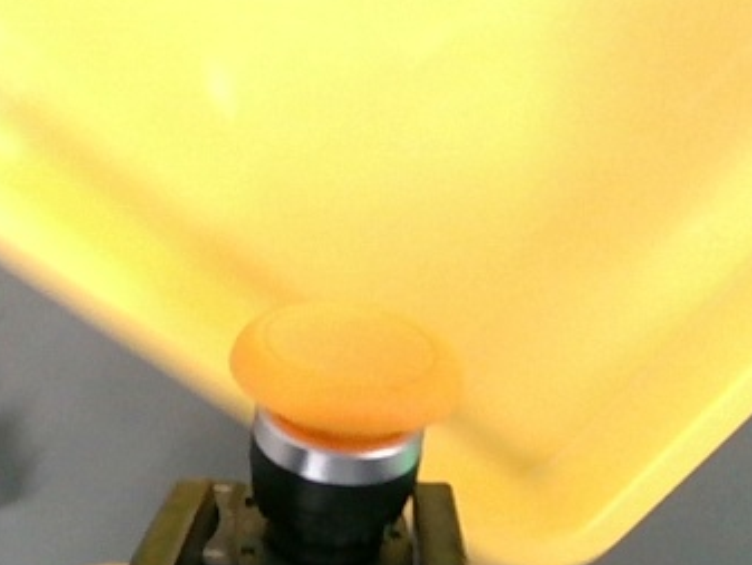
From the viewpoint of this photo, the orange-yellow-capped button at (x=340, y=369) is 14.2 centimeters away.
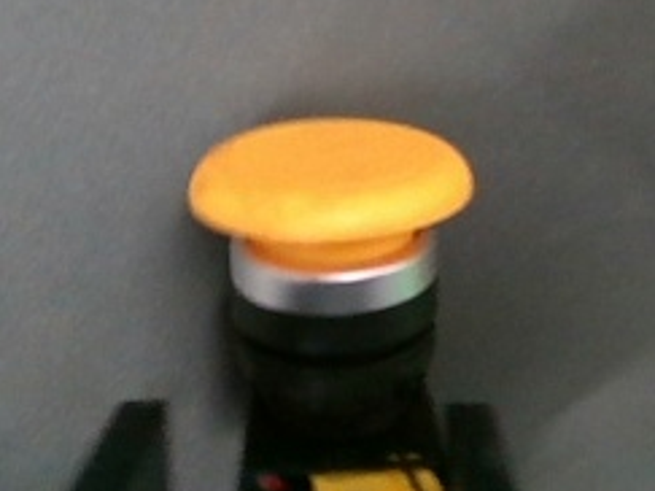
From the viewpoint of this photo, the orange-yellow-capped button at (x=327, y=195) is 13.8 centimeters away.
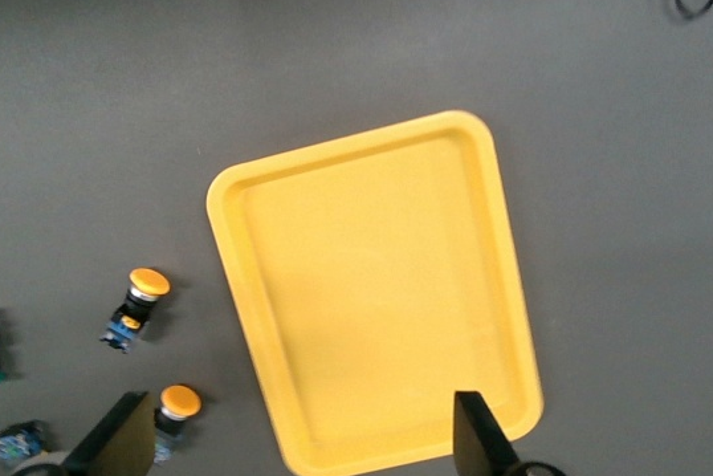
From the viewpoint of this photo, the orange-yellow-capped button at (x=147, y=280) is 49.6 centimeters away.
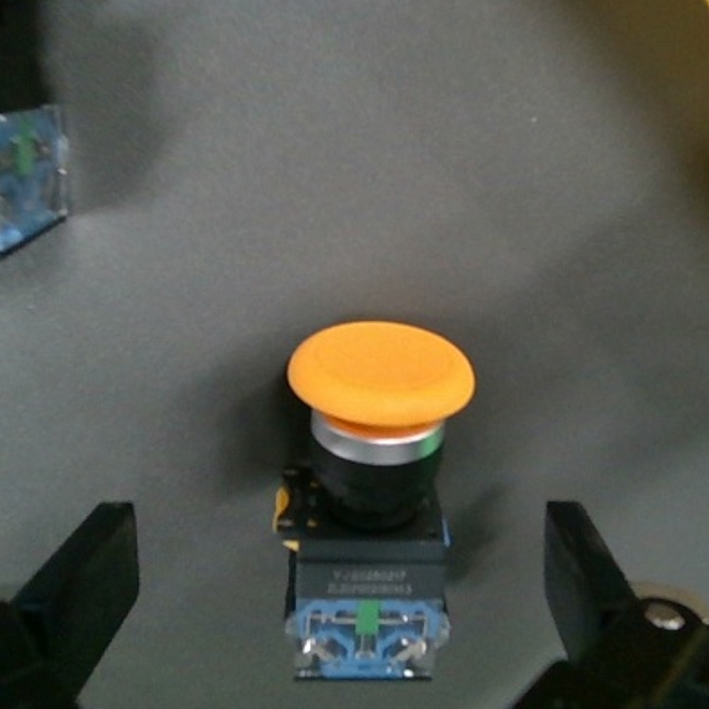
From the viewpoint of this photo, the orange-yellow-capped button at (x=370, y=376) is 14.3 centimeters away.
